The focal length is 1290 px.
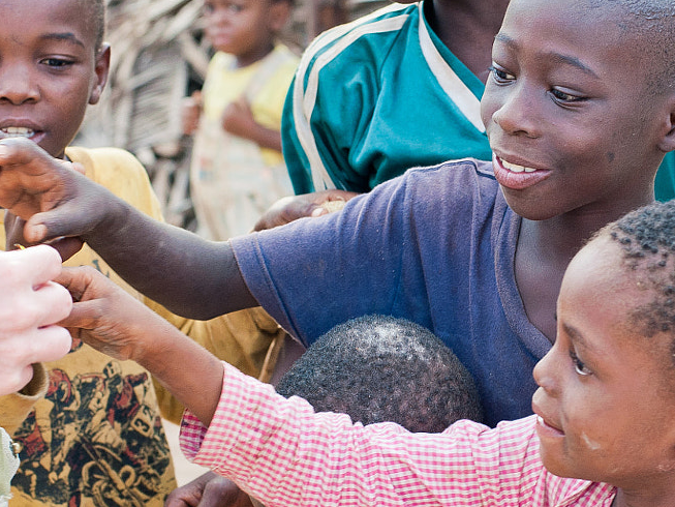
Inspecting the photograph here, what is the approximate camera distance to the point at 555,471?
143 centimetres

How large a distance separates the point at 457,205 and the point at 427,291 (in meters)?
0.13

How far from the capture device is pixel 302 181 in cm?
229

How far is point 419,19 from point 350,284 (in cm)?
57

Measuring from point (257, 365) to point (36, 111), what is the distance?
53 centimetres

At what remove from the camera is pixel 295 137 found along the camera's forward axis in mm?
2219

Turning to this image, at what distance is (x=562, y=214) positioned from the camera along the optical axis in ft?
5.65

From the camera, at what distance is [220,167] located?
522 cm

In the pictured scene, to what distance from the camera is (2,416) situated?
1.89 m

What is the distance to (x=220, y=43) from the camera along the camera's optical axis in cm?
510

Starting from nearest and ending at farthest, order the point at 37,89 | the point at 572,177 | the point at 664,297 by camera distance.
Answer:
the point at 664,297 < the point at 572,177 < the point at 37,89

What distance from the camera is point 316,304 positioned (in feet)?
5.89

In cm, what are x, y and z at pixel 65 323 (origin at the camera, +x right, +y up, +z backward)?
(-29, -7, -139)

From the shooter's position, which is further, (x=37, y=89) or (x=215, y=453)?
(x=37, y=89)

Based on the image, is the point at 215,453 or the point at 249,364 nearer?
the point at 215,453

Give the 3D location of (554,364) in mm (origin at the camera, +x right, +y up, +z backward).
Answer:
(243, -124, -1429)

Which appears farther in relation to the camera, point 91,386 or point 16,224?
point 91,386

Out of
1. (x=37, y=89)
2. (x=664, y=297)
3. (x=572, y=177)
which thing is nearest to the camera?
(x=664, y=297)

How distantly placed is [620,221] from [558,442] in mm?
256

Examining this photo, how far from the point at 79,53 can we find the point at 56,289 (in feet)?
2.79

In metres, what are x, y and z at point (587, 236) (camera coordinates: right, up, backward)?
(0.33, 0.02, -1.71)

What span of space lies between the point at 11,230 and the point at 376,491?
1.94 ft

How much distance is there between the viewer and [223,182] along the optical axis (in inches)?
206
